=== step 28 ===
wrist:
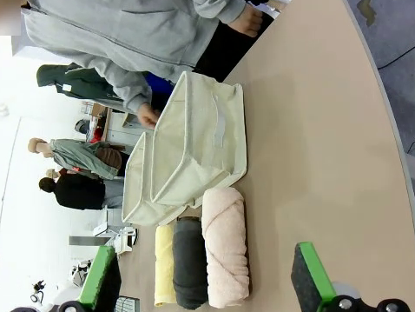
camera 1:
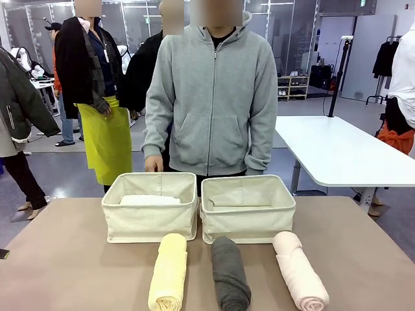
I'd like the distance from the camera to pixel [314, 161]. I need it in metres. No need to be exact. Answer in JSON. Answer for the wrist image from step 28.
{"answer_m": 0.4}
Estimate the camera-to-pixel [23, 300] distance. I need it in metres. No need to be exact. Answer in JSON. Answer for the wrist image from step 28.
{"answer_m": 3.6}
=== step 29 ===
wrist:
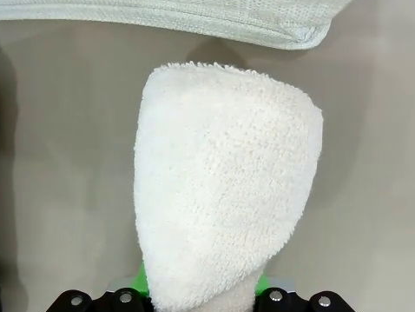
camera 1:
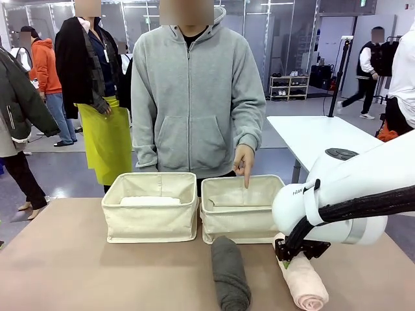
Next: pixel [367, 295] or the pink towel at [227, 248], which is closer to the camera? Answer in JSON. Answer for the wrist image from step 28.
{"answer": "pixel [367, 295]"}
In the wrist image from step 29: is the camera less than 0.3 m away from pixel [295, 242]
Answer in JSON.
{"answer": true}
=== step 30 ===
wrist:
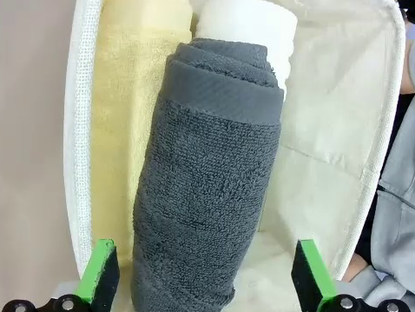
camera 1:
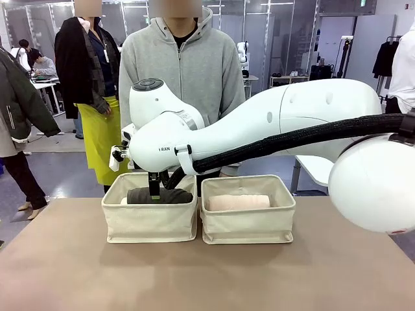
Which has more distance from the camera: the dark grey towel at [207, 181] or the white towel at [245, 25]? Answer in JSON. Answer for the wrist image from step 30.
{"answer": "white towel"}
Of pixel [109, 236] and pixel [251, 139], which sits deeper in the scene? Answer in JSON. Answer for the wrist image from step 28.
{"answer": "pixel [109, 236]"}
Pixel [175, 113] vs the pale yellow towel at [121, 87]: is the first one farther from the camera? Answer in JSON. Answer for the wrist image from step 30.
{"answer": false}
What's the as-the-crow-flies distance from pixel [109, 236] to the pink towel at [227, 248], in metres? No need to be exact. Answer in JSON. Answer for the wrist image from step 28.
{"answer_m": 2.2}
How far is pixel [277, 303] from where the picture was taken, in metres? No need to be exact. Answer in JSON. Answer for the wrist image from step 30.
{"answer_m": 0.3}
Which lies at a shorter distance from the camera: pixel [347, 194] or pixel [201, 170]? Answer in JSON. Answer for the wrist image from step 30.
{"answer": "pixel [201, 170]"}
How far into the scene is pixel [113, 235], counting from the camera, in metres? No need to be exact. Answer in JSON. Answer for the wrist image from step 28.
{"answer_m": 2.5}
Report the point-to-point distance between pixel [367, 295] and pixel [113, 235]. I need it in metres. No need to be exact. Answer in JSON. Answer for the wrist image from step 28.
{"answer_m": 2.4}
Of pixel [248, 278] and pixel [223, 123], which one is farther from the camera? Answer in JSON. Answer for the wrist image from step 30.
{"answer": "pixel [248, 278]"}
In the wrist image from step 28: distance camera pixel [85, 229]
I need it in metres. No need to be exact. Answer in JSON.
{"answer_m": 4.7}
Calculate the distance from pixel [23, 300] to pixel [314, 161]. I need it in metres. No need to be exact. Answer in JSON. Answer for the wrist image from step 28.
{"answer_m": 4.7}
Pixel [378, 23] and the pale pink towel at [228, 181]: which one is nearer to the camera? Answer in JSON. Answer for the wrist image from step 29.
{"answer": "pale pink towel at [228, 181]"}
